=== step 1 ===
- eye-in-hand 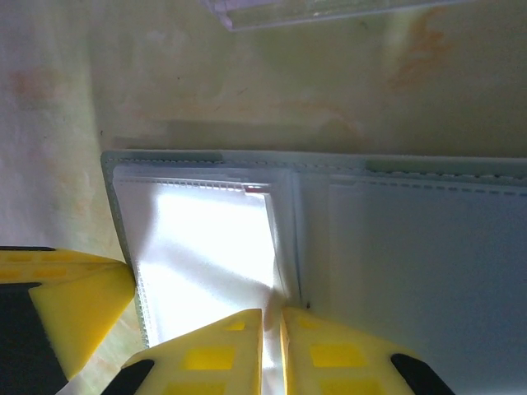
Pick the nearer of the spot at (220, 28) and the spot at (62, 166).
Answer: The spot at (220, 28).
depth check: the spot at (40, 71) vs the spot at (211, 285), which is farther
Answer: The spot at (40, 71).
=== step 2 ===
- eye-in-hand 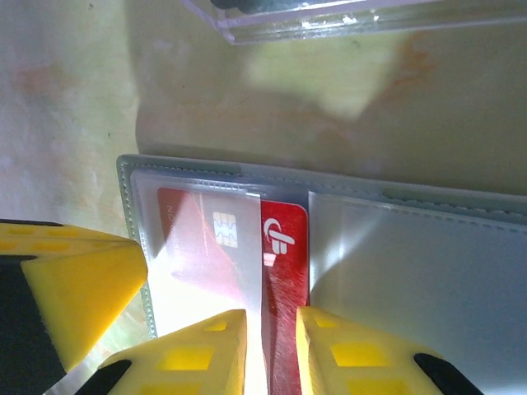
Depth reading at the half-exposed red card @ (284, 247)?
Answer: 4 inches.
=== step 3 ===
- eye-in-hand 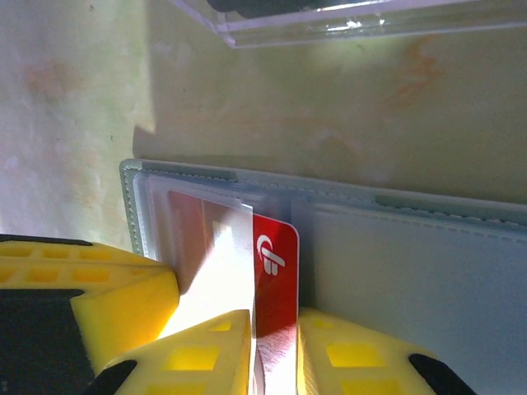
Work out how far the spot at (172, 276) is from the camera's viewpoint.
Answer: 5 inches.
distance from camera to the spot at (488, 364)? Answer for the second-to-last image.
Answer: 3 inches.
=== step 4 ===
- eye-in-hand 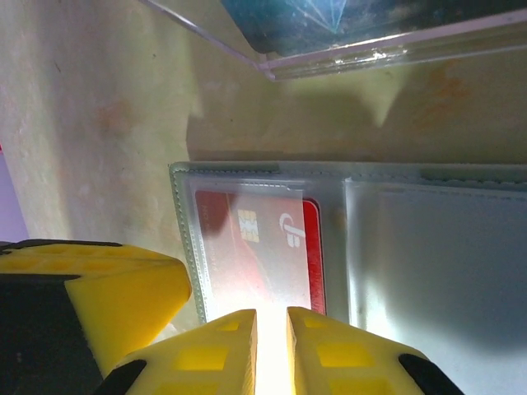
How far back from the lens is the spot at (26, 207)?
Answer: 17 inches.
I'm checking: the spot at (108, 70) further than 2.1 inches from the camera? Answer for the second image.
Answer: Yes.
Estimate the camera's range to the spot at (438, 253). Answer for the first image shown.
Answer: 3 inches.
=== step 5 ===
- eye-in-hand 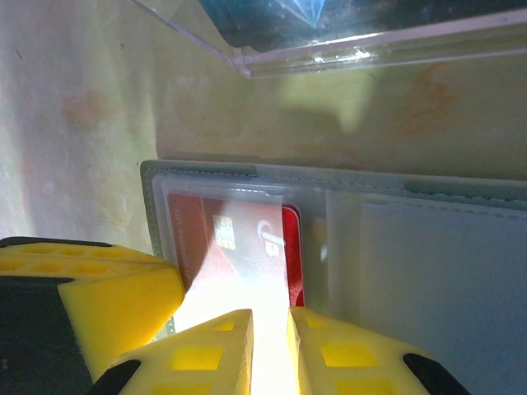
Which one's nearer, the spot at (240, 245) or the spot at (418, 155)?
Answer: The spot at (418, 155).
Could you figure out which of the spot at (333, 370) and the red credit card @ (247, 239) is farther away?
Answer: The red credit card @ (247, 239).
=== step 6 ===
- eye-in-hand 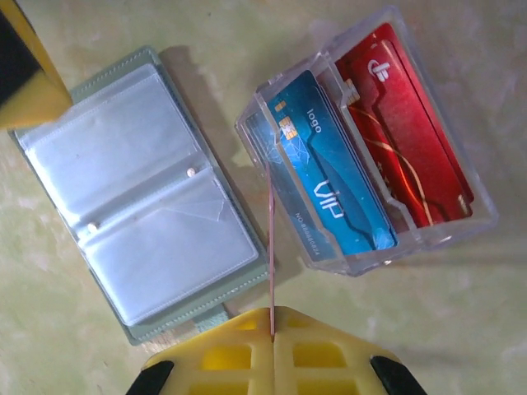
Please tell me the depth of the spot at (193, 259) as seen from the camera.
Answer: 8 inches.
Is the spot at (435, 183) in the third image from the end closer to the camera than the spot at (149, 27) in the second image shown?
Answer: Yes.
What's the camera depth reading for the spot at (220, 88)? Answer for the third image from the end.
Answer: 4 inches.
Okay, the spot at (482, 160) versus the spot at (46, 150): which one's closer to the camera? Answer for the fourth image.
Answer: The spot at (482, 160).
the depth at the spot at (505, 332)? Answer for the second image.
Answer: 3 inches.
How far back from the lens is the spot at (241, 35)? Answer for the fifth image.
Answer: 3 inches.
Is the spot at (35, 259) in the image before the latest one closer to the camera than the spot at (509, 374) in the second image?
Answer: No.
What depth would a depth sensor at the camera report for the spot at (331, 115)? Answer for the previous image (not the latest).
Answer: 3 inches.
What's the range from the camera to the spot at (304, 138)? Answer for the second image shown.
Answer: 3 inches.
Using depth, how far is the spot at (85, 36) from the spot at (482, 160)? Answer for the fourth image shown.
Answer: 8 inches.
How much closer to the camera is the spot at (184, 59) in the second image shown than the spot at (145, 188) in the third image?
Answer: 1 inch.
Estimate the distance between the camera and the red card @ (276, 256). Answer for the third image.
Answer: 3 inches.
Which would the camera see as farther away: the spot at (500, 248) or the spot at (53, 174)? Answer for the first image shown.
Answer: The spot at (53, 174).
